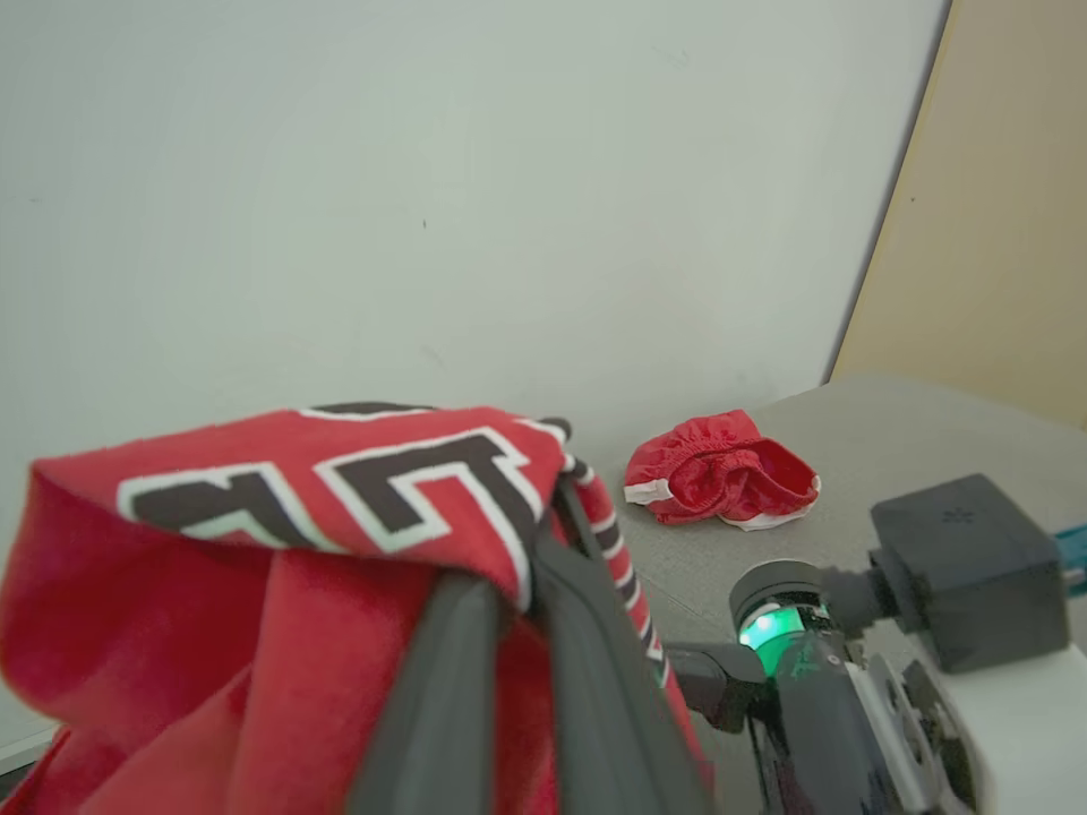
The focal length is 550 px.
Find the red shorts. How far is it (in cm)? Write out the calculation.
Position in the image: (720, 470)
Edges: (628, 465), (813, 470)
Size in the image = √((813 - 628)² + (470 - 465)²) = 185 px
Actual size ≈ 18.2 cm
Distance from the camera = focal length · actual size / size in the image = 550 · 18.2 / 185 = 54.1 cm
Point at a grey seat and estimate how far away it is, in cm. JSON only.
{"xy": [913, 429], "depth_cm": 78.1}
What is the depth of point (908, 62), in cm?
123.8
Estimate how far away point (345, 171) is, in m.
0.570
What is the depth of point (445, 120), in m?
0.616
